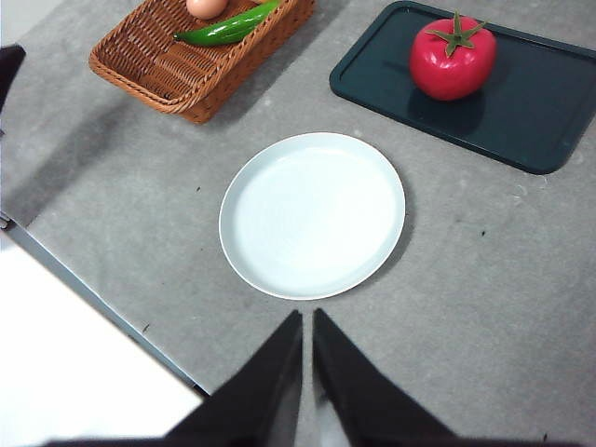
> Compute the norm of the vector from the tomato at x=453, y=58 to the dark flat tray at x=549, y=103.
approx 0.114m
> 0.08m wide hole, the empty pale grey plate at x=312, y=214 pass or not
no
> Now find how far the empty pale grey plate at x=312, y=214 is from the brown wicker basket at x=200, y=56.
~0.296m
